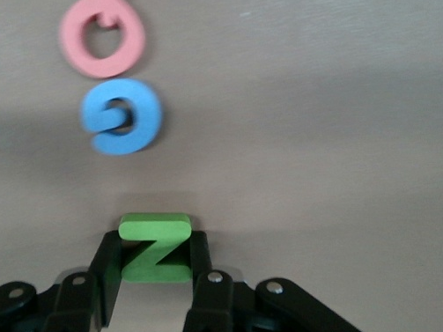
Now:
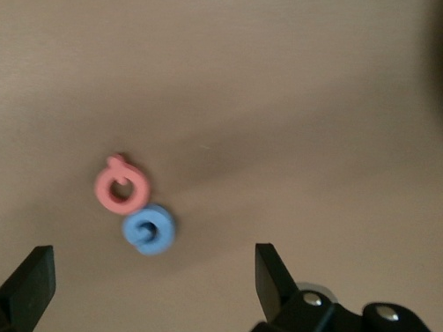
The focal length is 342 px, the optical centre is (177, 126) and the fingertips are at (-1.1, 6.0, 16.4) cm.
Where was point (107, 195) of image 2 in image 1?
[79, 38]
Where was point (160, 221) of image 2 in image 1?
[143, 102]
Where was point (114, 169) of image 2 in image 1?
[103, 1]
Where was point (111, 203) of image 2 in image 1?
[79, 54]
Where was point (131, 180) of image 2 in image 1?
[121, 26]
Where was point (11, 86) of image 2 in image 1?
out of view
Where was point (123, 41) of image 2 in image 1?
out of view
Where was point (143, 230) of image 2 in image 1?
[113, 110]
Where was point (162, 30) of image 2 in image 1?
out of view
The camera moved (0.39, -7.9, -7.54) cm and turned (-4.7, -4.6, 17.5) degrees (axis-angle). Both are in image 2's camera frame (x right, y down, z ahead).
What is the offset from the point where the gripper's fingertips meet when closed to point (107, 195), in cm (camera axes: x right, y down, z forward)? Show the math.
Same point in image 1: (79, 38)
Lens distortion: small
Corrected for the turn = (79, 38) rotated by (4.7, 4.6, -17.5) degrees = (80, 40)
Shift in y = 40 - 195 = -155 px
Pixels from centre = 40 - 126 = -86 px
Depth = (focal length × move down - pixels from centre × move ahead) / shift = (342 × (-7.9) - (-86) × (-7.54)) / (-155) = (-2701.8 - 648.44) / (-155) = -3350.24 / (-155) = 21.6 cm
Right of the camera = (x - centre x) × depth / focal length = (107 - 177) × 21.6 / 342 = -4.4 cm
Down from the camera = (y - centre y) × depth / focal length = (195 - 126) × 21.6 / 342 = 4.4 cm
Offset = (right, down, depth) - fingertips = (-4.4, 4.4, 21.6) - (-1.1, 6.0, 16.4) = (-3.3, -1.6, 5.2) cm
Between the fingers? no
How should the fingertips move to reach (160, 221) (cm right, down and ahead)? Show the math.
Same point in image 1: (143, 102)
Lens distortion: small
Corrected for the turn = (143, 102) rotated by (4.7, 4.6, -17.5) degrees = (160, 81)
Shift in y = 81 - 221 = -140 px
Pixels from centre = 81 - 126 = -45 px
Depth = (focal length × move down - pixels from centre × move ahead) / shift = (342 × (-7.9) - (-45) × (-7.54)) / (-140) = (-2701.8 - 339.3) / (-140) = -3041.1 / (-140) = 21.7 cm
Right of the camera = (x - centre x) × depth / focal length = (160 - 177) × 21.7 / 342 = -1.1 cm
Down from the camera = (y - centre y) × depth / focal length = (221 - 126) × 21.7 / 342 = 6.0 cm
Offset = (right, down, depth) - fingertips = (-1.1, 6.0, 21.7) - (-1.1, 6.0, 16.4) = (0.0, 0.0, 5.3) cm
Between the fingers? no
